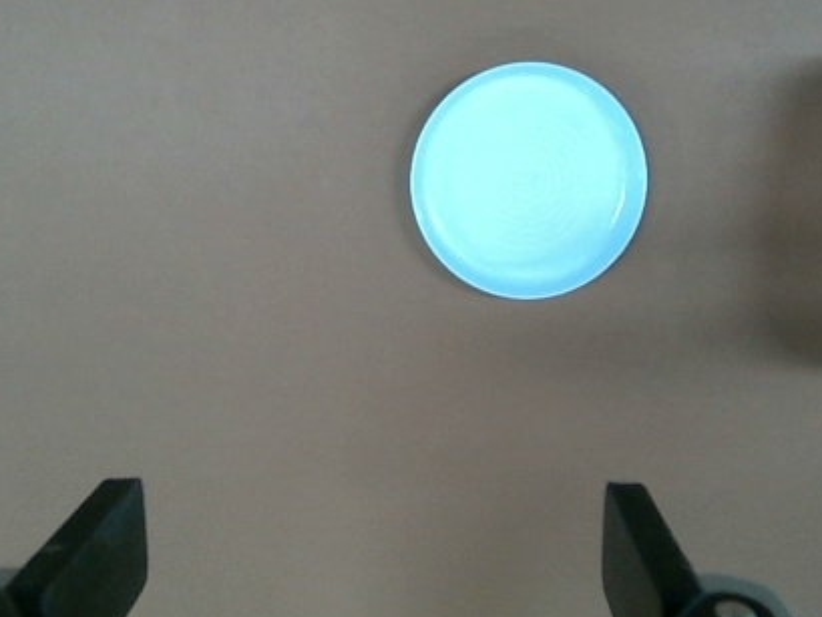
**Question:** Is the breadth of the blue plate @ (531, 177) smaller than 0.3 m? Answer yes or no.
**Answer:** Yes

